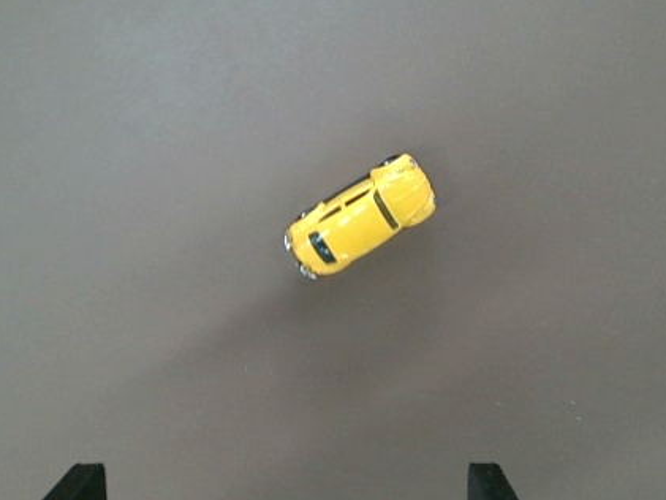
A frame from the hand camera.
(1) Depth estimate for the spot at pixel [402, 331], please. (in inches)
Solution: I'd say 18.6 inches.
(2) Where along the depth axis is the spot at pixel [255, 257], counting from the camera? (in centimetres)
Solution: 44.9 centimetres or so.
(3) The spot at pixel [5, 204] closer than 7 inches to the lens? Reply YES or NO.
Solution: NO.
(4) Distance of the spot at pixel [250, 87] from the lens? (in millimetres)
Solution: Maybe 420 millimetres.
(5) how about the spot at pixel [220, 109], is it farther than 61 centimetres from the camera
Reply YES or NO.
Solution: NO.
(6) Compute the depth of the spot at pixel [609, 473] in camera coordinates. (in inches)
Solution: That's 20.4 inches.
